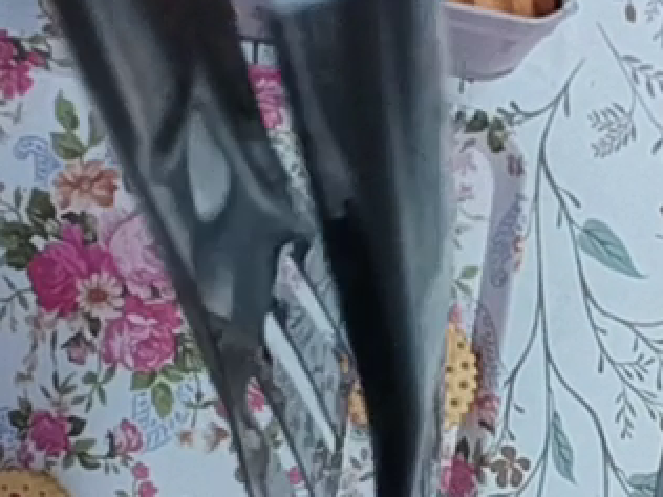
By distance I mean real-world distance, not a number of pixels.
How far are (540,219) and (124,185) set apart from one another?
156 mm

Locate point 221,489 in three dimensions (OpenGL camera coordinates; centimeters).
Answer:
(-4.1, -8.6, -24.6)

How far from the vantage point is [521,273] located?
0.864 ft

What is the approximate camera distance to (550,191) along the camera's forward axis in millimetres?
266

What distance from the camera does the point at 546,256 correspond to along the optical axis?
0.867 ft

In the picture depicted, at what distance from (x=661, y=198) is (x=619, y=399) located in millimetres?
84

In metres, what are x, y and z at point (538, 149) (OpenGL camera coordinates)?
(0.080, 0.039, -0.268)

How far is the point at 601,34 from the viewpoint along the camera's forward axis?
27.3 cm

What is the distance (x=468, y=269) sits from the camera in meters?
0.26

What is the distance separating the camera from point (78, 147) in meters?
0.25

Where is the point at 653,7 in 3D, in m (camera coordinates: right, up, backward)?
(0.138, 0.106, -0.277)

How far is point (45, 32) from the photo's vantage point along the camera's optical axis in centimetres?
25.9

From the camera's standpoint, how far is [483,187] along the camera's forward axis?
26.1cm

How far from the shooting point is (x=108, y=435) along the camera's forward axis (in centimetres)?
24.4
